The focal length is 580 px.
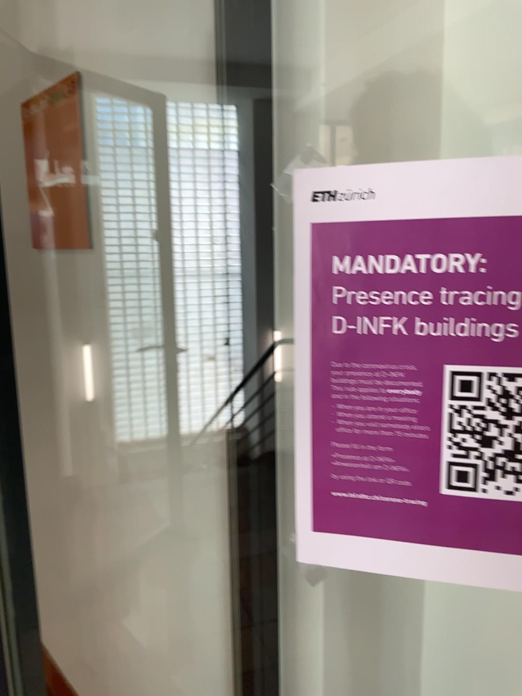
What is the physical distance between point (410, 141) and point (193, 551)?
923 millimetres

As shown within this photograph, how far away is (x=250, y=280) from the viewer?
881 millimetres

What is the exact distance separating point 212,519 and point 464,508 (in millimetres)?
835

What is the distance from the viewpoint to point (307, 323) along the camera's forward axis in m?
0.44

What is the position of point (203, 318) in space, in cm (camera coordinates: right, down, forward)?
(-11, -4, 110)

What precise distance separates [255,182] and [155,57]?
18.5 inches

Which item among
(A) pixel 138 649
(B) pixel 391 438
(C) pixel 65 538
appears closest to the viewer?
(B) pixel 391 438

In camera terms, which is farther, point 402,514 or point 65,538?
point 65,538

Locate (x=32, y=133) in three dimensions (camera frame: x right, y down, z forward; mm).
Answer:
(-641, -585, 1646)

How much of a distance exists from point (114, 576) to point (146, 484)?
412 millimetres

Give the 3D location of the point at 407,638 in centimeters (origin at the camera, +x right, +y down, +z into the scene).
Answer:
(27, 55, 108)

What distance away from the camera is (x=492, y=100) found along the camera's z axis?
2.94ft

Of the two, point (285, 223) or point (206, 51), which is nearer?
point (285, 223)

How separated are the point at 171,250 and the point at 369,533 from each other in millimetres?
830

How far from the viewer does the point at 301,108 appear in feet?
2.68

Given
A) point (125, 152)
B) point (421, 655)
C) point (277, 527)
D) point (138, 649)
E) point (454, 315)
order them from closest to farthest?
point (454, 315), point (277, 527), point (421, 655), point (125, 152), point (138, 649)

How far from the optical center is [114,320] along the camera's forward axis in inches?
56.3

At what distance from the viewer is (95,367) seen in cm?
154

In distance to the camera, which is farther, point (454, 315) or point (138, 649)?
point (138, 649)

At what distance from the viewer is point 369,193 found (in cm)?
39

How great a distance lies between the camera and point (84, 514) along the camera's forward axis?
1.77m

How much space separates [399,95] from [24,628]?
2.83 feet

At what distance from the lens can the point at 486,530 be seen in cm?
41
